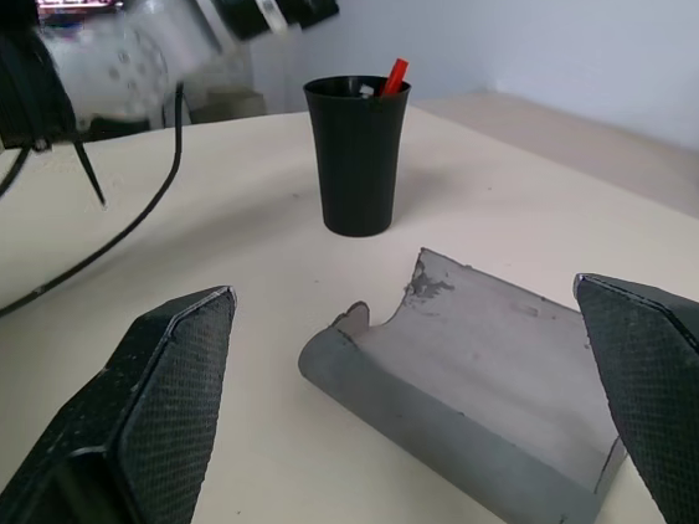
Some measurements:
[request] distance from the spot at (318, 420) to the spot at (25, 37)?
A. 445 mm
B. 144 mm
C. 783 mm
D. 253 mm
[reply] D. 253 mm
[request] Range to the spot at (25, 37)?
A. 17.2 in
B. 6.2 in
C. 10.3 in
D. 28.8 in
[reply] C. 10.3 in
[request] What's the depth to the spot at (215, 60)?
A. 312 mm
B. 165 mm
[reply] A. 312 mm
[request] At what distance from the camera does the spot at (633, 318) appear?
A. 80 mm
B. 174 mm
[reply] A. 80 mm
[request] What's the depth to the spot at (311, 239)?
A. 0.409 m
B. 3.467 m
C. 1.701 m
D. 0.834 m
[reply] A. 0.409 m
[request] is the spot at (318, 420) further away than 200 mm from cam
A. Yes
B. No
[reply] A. Yes
